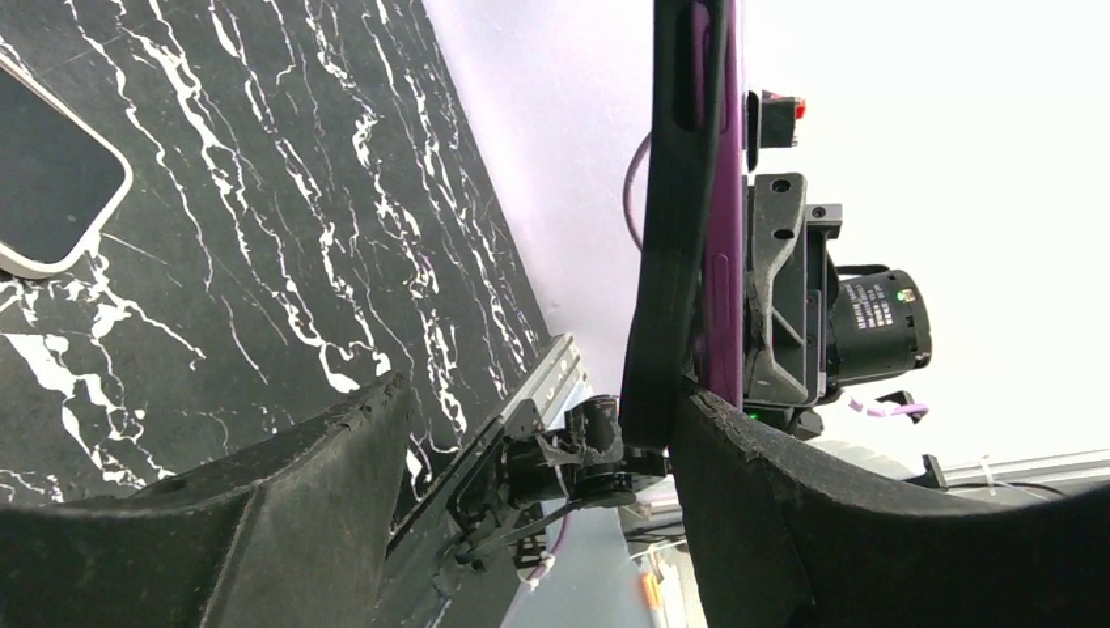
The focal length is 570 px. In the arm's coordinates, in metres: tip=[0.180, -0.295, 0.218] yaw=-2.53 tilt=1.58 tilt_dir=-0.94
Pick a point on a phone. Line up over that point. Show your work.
Phone: pixel (63, 169)
Spot straight below the gripper: (65, 514)
Offset right in the image ≈ -0.077 m
Offset up in the image ≈ 0.119 m
Image right, in the arm's axes = (cos(yaw), sin(yaw)) = (cos(-2.53), sin(-2.53)) = (-0.819, -0.574)
Image up, in the arm's axes = (-sin(yaw), cos(yaw)) = (0.574, -0.819)
Move = offset right * image right + offset up * image up = -0.077 * (-0.819, -0.574) + 0.119 * (0.574, -0.819) = (0.131, -0.053) m
Goal = tip + move = (0.180, -0.295) + (0.131, -0.053) = (0.311, -0.348) m
Distance to move = sqrt(0.131^2 + (-0.053)^2) = 0.141 m
Lined up before moving (within 0.02 m)? 0.141 >= 0.02, so no
